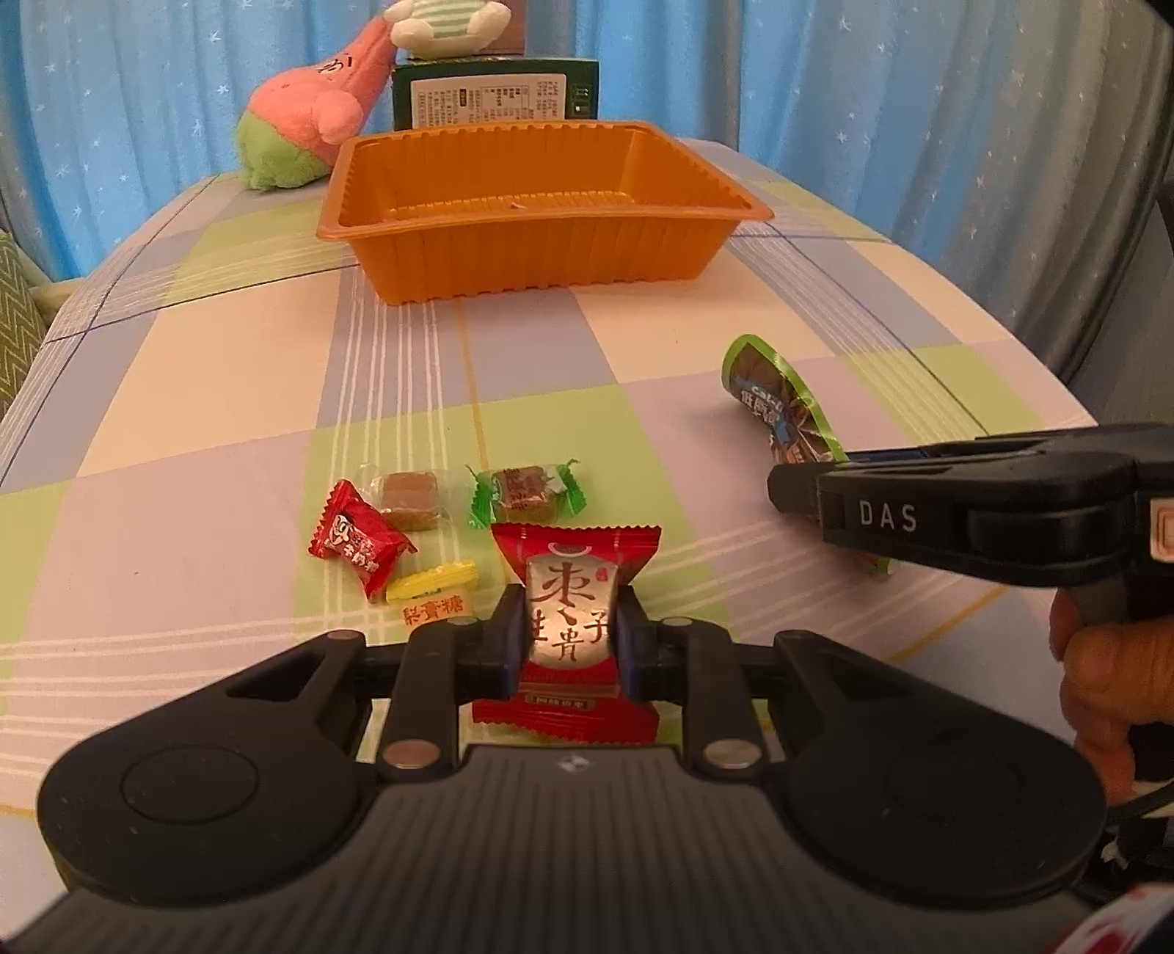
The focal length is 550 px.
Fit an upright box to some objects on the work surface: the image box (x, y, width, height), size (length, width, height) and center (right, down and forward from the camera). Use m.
- red wrapped candy: [308, 480, 109, 119]; [0.036, 0.023, 0.024]; [-0.078, 0.025, 0.176] m

